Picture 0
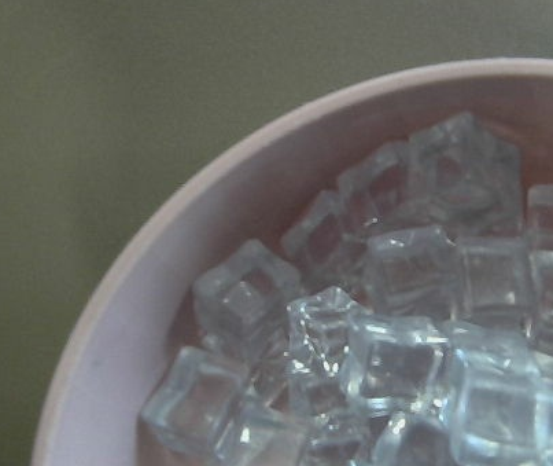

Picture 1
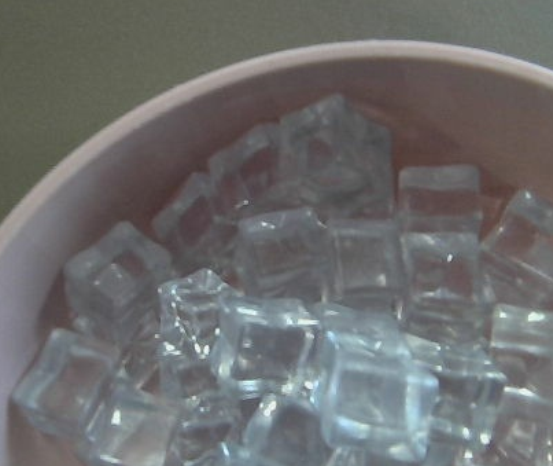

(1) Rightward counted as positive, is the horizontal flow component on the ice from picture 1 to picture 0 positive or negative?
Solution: Positive.
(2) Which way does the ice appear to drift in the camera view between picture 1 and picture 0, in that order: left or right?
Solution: Right.
